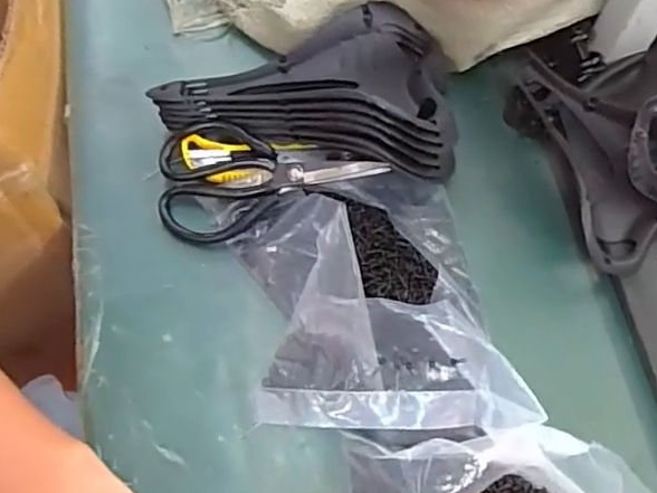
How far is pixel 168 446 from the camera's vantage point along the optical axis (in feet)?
1.645

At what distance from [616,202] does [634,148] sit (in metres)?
0.050

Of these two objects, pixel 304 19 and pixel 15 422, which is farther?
pixel 304 19

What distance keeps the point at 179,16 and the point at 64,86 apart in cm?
13.0

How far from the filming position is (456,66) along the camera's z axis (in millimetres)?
621

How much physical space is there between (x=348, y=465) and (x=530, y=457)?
133 mm

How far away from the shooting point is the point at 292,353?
517 millimetres

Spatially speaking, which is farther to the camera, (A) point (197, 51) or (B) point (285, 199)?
(A) point (197, 51)

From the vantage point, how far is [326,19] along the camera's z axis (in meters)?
0.588

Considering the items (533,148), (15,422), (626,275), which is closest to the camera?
(15,422)

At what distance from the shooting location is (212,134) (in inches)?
23.05

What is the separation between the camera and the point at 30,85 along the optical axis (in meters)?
0.605

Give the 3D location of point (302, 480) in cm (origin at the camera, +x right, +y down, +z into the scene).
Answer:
(-1.9, 17.1, 49.1)

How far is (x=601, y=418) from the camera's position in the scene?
533 millimetres

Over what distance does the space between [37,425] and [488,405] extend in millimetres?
304

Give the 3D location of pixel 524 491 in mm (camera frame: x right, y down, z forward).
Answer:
(142, 177, 477)

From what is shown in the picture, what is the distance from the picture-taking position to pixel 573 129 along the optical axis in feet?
1.945

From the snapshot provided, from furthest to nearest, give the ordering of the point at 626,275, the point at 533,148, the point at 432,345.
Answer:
the point at 533,148 → the point at 626,275 → the point at 432,345

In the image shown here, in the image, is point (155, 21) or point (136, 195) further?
point (155, 21)

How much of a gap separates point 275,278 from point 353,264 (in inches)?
2.85

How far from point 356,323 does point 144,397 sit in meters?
0.171

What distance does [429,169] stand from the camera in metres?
0.549

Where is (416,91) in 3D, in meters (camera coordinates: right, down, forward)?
(0.074, -0.130, 0.559)
